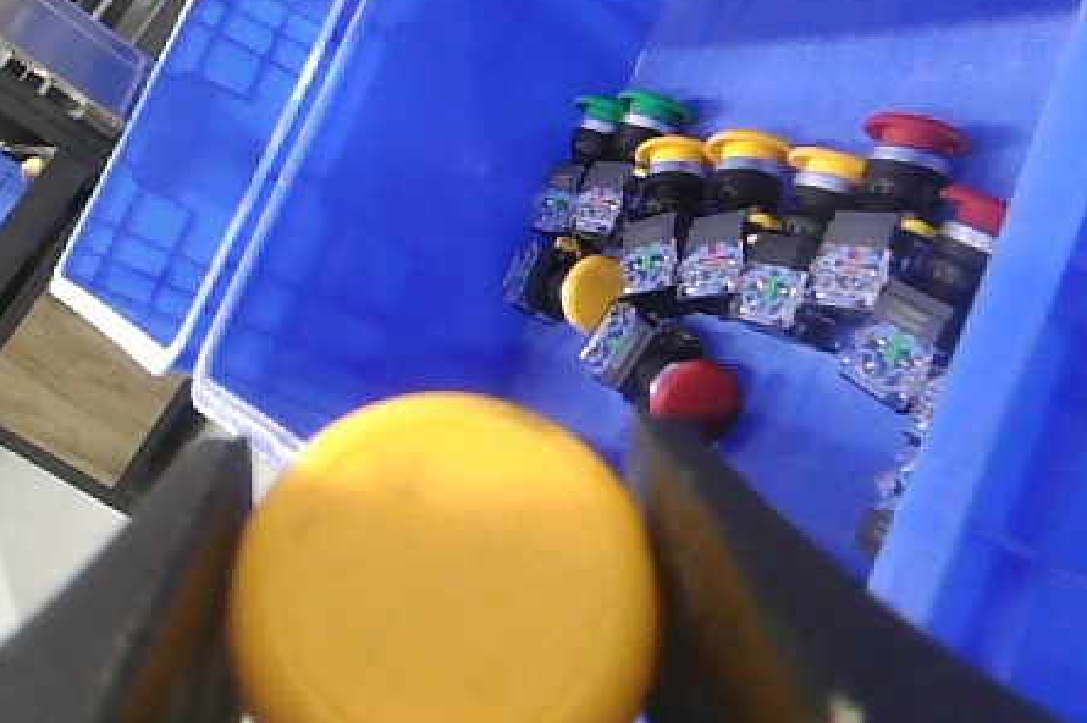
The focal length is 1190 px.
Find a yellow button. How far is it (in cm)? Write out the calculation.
Pixel: (443, 597)
Opposite edges: (233, 598), (655, 598)
Apparent size = 655 − 233 = 422 px
Actual size ≈ 3.4 cm
Depth = focal length × actual size ÷ apparent size = 1190 × 3.4 ÷ 422 = 9.6 cm
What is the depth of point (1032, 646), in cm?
22.1
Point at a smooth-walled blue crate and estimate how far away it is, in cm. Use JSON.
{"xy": [150, 260], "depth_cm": 99.6}
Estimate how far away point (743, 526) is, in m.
0.09
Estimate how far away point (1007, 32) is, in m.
0.45
